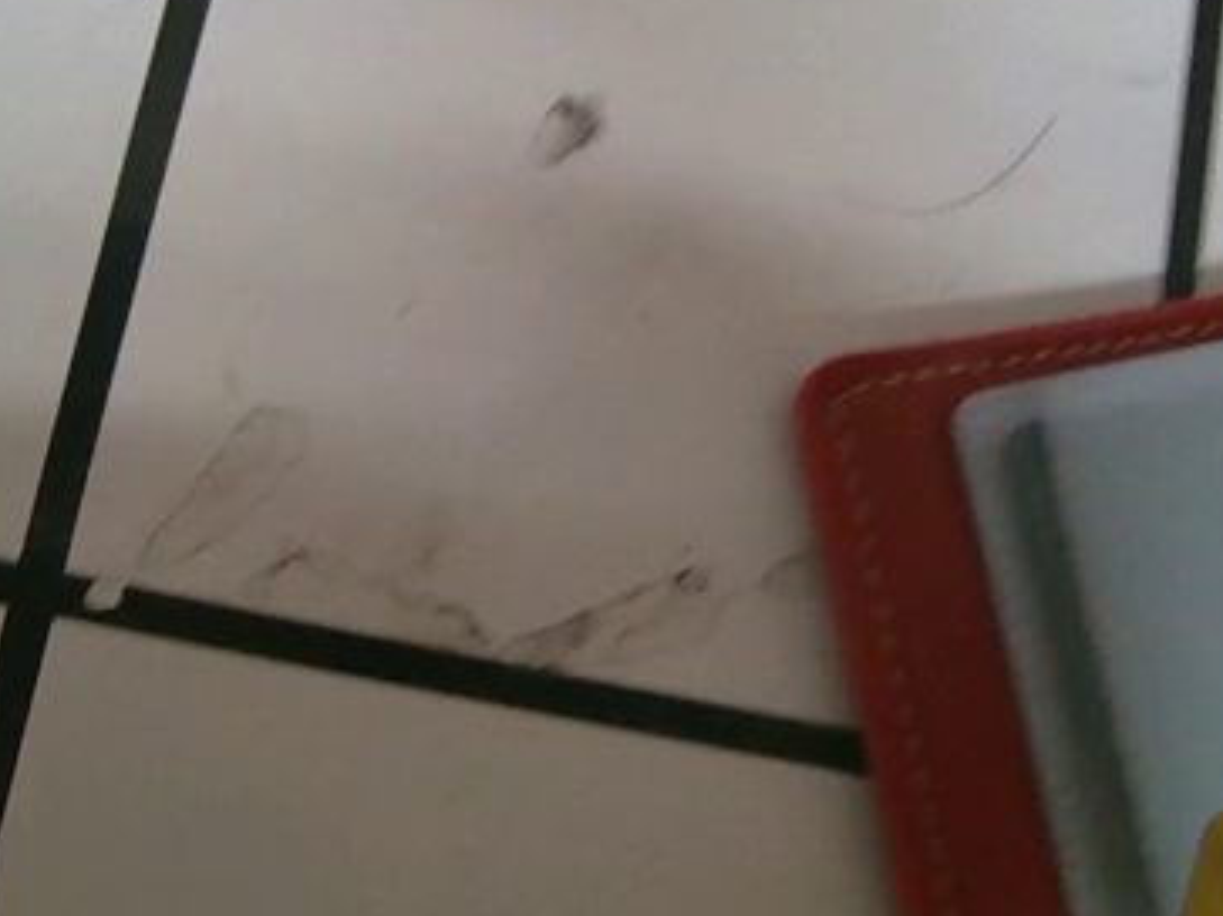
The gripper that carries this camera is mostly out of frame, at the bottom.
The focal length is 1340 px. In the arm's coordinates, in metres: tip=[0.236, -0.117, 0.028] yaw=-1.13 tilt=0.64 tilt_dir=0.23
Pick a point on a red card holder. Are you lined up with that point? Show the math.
Red card holder: pixel (978, 900)
Going straight down, the gripper lands at: (490, 823)
Offset right in the image ≈ 0.043 m
Offset up in the image ≈ -0.007 m
Image right, in the arm's axes = (cos(yaw), sin(yaw)) = (cos(-1.13), sin(-1.13)) = (0.427, -0.904)
Image up, in the arm's axes = (-sin(yaw), cos(yaw)) = (0.904, 0.427)
Move = offset right × image right + offset up × image up = 0.043 × (0.427, -0.904) + (-0.007) × (0.904, 0.427) = (0.012, -0.042) m
Target = tip + move = (0.236, -0.117) + (0.012, -0.042) = (0.248, -0.159) m
Distance to move = √(0.012² + (-0.042)²) = 0.044 m
Lined up (within 0.02 m)? 0.044 ≥ 0.02, so no
